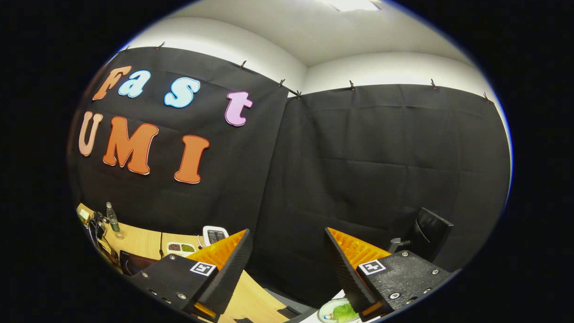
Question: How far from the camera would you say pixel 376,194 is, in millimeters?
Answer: 573 millimeters

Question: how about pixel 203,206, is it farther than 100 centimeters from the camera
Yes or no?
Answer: no

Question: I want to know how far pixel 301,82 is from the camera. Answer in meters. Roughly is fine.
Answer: 1.90 meters

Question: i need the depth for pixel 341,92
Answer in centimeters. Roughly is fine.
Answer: 87 centimeters

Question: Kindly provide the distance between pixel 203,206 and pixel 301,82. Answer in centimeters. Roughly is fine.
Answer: 210 centimeters

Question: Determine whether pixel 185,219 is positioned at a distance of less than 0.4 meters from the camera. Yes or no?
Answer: no

